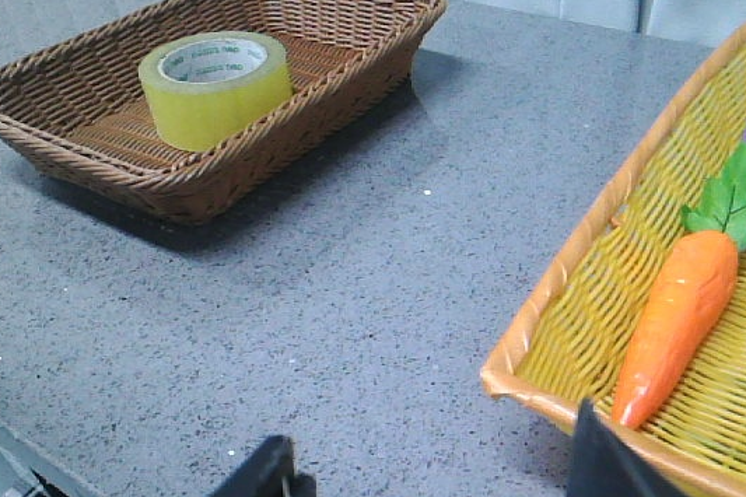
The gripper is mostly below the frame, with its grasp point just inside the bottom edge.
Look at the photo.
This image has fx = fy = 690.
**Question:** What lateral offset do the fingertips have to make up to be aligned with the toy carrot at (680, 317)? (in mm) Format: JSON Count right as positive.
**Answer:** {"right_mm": 124}

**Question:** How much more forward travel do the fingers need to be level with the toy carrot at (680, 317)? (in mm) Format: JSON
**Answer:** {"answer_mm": 222}

